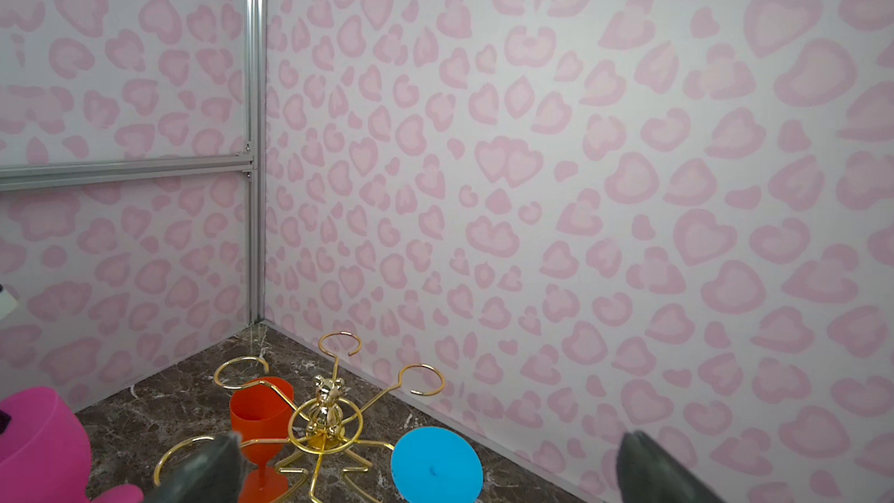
[request] how far till the fingertips are even with the gold rack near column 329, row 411
Answer in a sentence.
[reply] The approach-axis offset between the TCP and the gold rack is 18.6 centimetres.
[request] how far till the fingertips are even with the pink plastic goblet near column 22, row 473
Answer in a sentence.
[reply] The approach-axis offset between the TCP and the pink plastic goblet near column 22, row 473 is 14.6 centimetres.
[request] How far do I need to slide sideways to line up with the pink plastic goblet near column 22, row 473? Answer in a sentence.
[reply] The horizontal offset in the image from the tool tip to the pink plastic goblet near column 22, row 473 is 33.7 centimetres to the left.
[request] gripper has to go left to reach the gold rack?
[reply] Yes.
[request] how far up or down should you move the gripper, in its own frame, to line up on the pink plastic goblet near column 22, row 473? Answer in a sentence.
[reply] To bring the jaws onto the pink plastic goblet near column 22, row 473 vertically in the wrist view, the gripper should travel 22.5 centimetres down.
